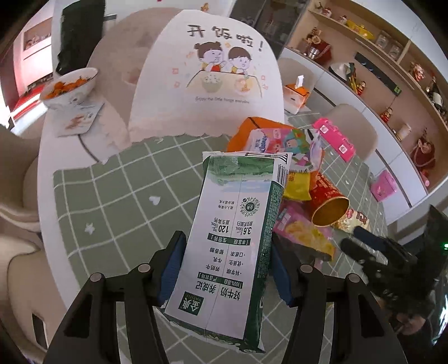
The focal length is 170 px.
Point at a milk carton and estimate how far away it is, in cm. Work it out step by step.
Pixel: (238, 241)
Edge pixels: (187, 241), (270, 252)
Apparent size = √((270 − 187)² + (252 − 241)²) = 84 px
Physical size ≈ 5.0 cm
Depth = focal length × physical size / apparent size = 170 × 5.0 / 84 = 10.1 cm
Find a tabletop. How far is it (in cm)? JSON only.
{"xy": [118, 196], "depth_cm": 19.7}
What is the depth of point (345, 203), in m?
0.23
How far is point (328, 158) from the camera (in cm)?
42.9
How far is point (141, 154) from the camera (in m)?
0.24
